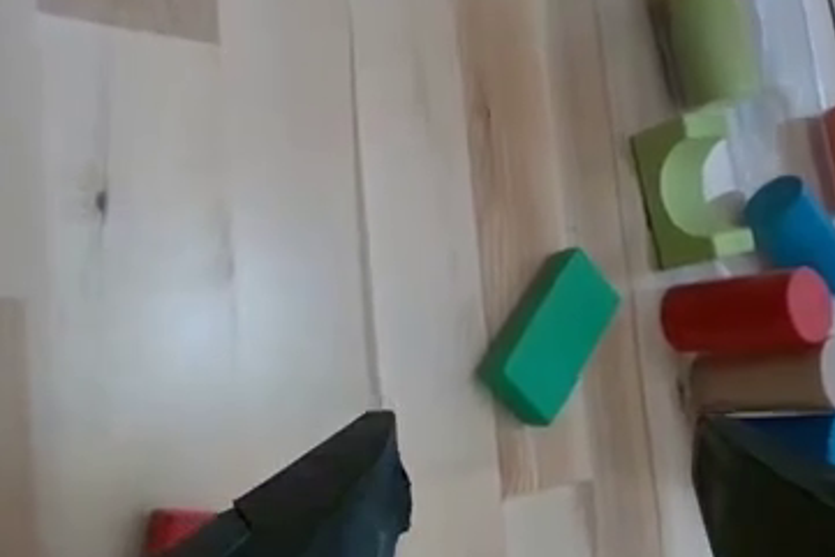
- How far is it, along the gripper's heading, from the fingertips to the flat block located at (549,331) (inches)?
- Around 6 in to go.
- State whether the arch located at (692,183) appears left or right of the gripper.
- Right, as far as I can tell.
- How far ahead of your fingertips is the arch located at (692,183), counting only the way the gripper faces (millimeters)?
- About 228 mm.
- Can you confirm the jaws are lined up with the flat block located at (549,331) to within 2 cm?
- no
